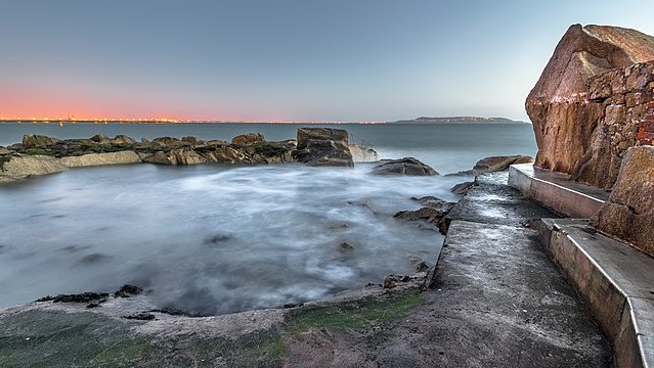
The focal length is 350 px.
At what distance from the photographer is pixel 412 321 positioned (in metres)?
2.48

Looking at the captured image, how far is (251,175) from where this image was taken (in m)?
17.6

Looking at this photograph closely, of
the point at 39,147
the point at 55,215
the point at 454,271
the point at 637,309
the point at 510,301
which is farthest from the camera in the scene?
the point at 39,147

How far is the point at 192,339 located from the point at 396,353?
1400mm

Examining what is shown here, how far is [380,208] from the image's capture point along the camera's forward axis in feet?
34.1

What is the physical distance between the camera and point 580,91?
6176mm

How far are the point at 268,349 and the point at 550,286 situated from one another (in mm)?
2305

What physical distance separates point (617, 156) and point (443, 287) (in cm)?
347

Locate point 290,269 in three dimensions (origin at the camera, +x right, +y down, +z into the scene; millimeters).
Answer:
(-626, 1452, 5867)

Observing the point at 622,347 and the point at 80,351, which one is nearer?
the point at 622,347

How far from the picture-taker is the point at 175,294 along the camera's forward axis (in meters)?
4.92

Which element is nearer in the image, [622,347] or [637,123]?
[622,347]

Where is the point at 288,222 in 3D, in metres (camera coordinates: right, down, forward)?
(-1.02, 1.01, 9.10)

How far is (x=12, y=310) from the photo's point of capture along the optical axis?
129 inches

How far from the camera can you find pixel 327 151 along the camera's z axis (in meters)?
21.8

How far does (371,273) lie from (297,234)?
269 centimetres

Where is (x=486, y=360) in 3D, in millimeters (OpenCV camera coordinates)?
(925, 1022, 2000)

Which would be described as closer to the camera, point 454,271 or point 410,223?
point 454,271

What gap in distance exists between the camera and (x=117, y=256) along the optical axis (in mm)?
6500

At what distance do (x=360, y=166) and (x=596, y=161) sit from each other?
1641 cm

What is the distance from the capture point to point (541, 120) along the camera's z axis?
302 inches

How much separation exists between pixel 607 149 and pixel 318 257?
4.76 metres

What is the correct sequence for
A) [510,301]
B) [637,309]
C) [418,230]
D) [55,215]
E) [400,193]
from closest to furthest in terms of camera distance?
1. [637,309]
2. [510,301]
3. [418,230]
4. [55,215]
5. [400,193]
